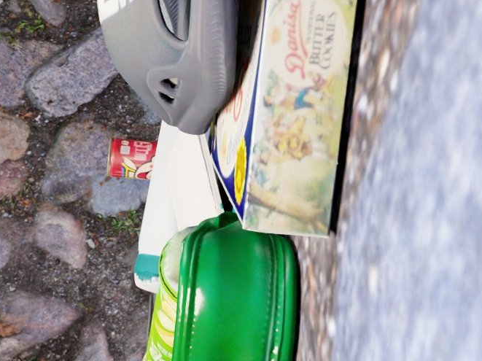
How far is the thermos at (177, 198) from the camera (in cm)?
84.3
